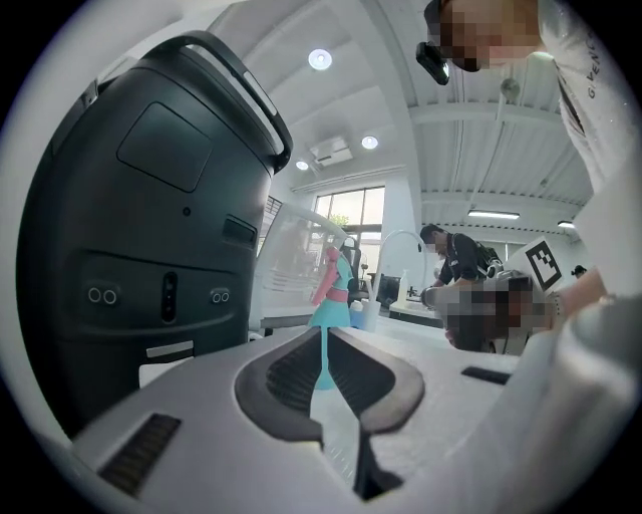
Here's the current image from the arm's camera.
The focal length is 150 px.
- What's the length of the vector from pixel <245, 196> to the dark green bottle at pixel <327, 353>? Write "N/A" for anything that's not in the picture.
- N/A
- Find the depth of the spray bottle. Write "N/A" for anything that's not in the picture.
- Its depth is about 20.6cm.
- Report the point-to-point distance between pixel <369, 313> and pixel <411, 250>.
- Around 404.1cm, point to point.
- camera to pixel <230, 239> distance pls
- It's roughly 31.5cm from the lens.
